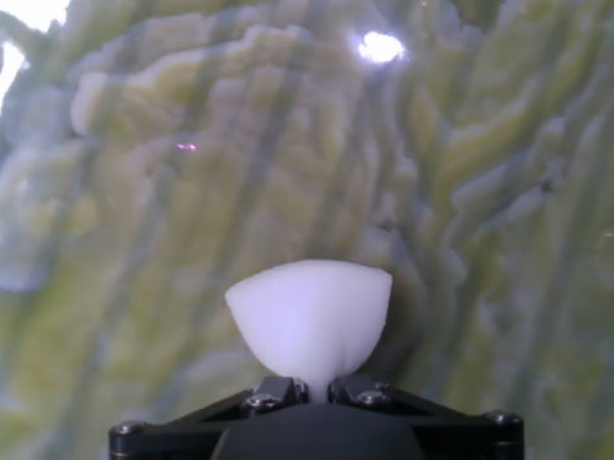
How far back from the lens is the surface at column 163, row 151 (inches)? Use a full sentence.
In camera coordinates, the surface at column 163, row 151 has a depth of 11.2 inches.
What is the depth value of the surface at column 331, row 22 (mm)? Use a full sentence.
The surface at column 331, row 22 sits 286 millimeters from the camera.
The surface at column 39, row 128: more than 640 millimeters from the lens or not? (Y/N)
N
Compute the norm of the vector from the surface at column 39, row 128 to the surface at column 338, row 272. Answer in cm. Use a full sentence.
Measured point to point, the surface at column 39, row 128 and the surface at column 338, row 272 are 17.6 centimeters apart.
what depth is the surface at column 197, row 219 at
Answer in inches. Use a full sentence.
From where the picture was taken, the surface at column 197, row 219 is about 11.1 inches away.
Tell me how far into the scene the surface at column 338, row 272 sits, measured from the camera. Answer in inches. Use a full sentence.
The surface at column 338, row 272 sits 7.8 inches from the camera.
